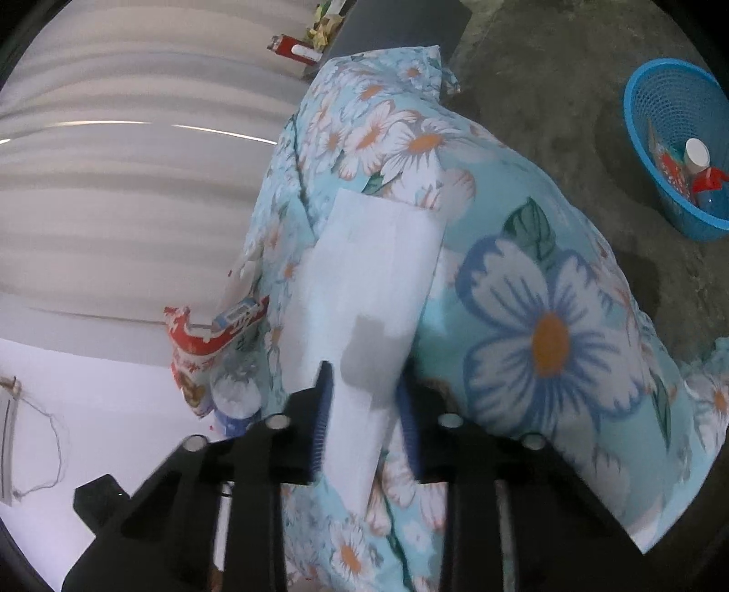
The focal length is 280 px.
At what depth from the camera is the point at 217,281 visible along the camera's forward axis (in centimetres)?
129.7

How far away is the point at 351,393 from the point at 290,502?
171 millimetres

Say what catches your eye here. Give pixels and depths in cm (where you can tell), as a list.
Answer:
- blue basket (677, 142)
- floral cloth (547, 319): 6.7 cm
- white tissue (365, 292): 13.9 cm

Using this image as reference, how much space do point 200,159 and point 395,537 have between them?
1.204m

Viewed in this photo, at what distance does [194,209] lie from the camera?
1.009 metres

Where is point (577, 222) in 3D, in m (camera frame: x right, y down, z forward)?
(0.086, -0.031, 0.085)

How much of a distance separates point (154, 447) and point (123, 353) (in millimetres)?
604

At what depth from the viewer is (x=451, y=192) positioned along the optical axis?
100 millimetres

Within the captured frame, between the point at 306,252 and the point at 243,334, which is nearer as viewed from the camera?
the point at 306,252

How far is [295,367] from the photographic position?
201mm

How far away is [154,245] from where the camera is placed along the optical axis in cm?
101.3

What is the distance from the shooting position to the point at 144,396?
1.151m

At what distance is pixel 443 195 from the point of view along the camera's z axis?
4.08 inches

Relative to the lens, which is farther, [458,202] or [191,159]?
[191,159]

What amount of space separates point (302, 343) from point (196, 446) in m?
0.132

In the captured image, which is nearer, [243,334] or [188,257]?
[243,334]

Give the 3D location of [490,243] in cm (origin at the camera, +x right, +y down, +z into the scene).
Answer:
(4.3, -1.9, 8.5)

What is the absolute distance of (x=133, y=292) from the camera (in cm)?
108.3
